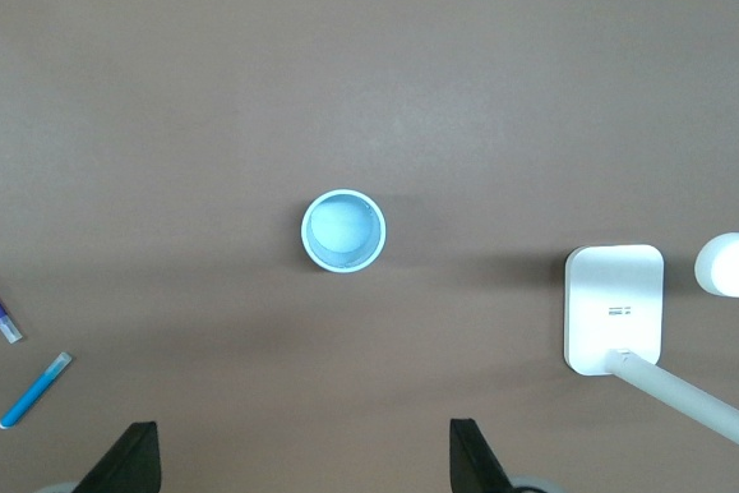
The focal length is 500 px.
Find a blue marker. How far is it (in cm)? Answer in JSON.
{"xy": [35, 392], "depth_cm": 64.1}
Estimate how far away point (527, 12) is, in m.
0.591
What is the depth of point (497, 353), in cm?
64.7
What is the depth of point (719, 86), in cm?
60.2
